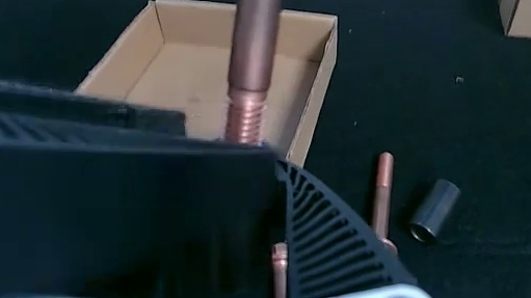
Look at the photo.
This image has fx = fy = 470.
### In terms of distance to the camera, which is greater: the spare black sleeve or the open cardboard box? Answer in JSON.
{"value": "open cardboard box"}

